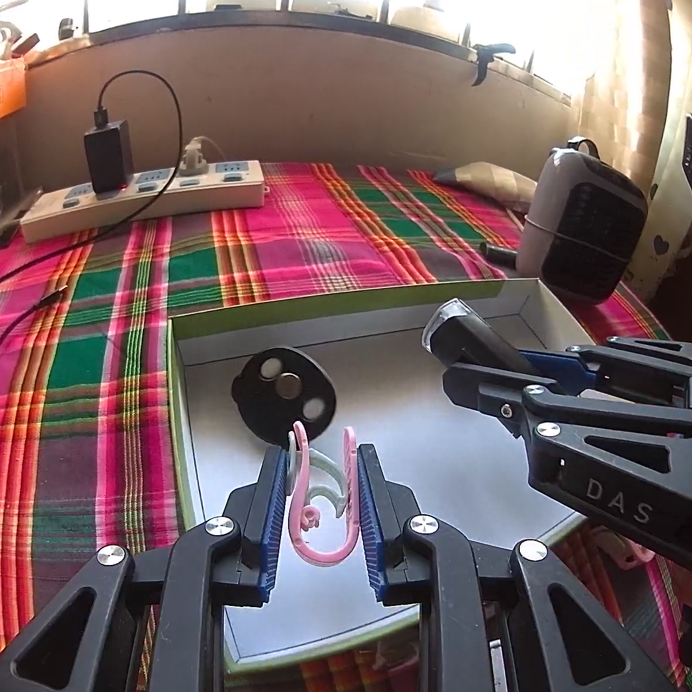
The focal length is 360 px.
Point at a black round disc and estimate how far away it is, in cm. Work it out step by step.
Pixel: (281, 387)
Opposite edges: (241, 416), (327, 376)
Size in the image = √((327 - 241)² + (416 - 376)²) = 95 px
True size ≈ 4.2 cm
Distance = focal length × true size / size in the image = 360 × 4.2 / 95 = 15.9 cm
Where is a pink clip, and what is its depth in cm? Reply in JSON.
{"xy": [304, 517], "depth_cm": 10.7}
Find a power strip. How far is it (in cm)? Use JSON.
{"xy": [229, 184], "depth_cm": 29.2}
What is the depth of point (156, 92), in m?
0.341
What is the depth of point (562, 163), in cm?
19.7
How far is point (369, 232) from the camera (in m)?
0.302
